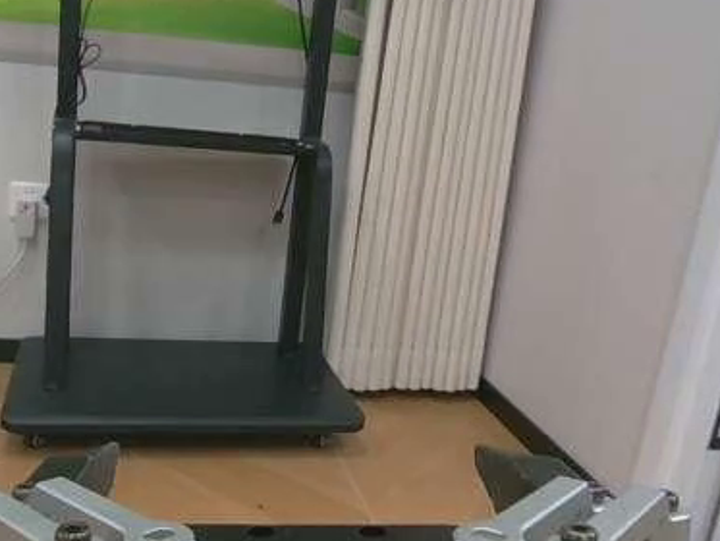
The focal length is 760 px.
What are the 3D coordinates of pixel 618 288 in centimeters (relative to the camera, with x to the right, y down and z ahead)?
(46.6, 3.5, 144.6)

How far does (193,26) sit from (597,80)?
833mm

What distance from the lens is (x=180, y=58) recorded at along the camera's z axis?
5.344 ft

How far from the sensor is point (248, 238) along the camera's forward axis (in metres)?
1.779

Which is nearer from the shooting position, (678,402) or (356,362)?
(678,402)

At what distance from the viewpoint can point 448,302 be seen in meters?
1.806

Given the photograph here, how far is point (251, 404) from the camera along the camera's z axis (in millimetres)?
1482

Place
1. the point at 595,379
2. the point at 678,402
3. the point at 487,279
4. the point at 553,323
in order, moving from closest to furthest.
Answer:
1. the point at 678,402
2. the point at 595,379
3. the point at 553,323
4. the point at 487,279

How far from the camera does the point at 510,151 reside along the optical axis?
1751mm

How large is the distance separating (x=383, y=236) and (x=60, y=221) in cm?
70.2

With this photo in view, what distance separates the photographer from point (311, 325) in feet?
5.125

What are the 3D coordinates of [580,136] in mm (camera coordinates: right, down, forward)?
(431, -265, 1570)

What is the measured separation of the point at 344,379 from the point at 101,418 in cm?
62.0

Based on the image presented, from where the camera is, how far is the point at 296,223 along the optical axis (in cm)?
169.4

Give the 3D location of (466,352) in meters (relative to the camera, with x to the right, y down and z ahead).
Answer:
(0.249, 0.198, 1.853)

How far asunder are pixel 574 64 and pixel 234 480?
1063 millimetres

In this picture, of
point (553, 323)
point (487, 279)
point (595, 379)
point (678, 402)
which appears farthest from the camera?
point (487, 279)

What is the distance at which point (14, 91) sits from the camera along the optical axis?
1546mm

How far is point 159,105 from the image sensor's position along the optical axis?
1.642 metres

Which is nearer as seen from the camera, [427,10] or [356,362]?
[427,10]

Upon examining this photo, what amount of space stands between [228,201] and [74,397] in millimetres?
588

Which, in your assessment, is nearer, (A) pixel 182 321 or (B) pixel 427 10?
(B) pixel 427 10

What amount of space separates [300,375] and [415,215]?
0.445 metres
